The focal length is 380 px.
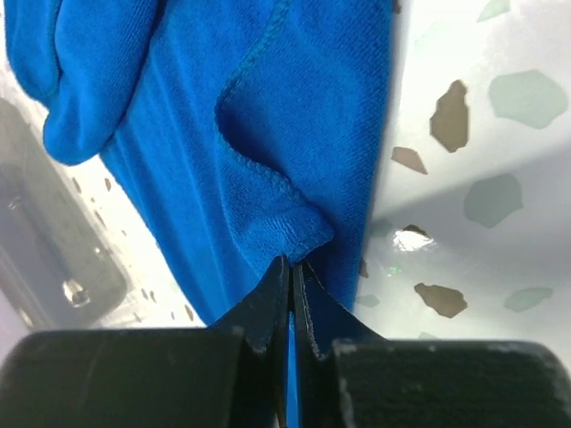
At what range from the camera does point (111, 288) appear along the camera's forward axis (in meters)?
0.414

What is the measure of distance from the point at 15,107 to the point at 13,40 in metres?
0.175

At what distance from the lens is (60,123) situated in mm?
271

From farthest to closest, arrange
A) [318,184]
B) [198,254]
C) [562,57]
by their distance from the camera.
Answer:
[198,254] > [318,184] > [562,57]

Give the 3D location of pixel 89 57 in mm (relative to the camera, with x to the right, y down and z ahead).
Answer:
(-104, -83, 202)

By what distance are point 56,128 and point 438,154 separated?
0.879 feet

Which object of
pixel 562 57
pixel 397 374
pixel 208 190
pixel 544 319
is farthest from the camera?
pixel 208 190

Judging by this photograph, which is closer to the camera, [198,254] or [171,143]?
[171,143]

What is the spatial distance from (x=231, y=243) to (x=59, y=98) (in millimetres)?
172

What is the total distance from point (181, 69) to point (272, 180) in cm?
7.6

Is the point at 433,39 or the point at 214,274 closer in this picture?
the point at 433,39

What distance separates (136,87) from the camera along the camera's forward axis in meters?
0.220

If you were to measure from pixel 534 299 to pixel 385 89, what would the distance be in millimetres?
82

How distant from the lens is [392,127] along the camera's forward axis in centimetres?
12.5

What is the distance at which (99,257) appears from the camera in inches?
16.97

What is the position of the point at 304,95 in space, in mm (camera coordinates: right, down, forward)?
(7, -44, 139)

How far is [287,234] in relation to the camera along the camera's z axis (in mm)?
148

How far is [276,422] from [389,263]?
0.319ft

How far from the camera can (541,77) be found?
0.300 feet

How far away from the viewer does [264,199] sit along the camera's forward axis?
16.4 cm

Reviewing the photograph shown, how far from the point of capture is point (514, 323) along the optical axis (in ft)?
0.409

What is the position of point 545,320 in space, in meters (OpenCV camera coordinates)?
(0.083, 0.034, 0.117)

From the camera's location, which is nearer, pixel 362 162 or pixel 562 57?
pixel 562 57
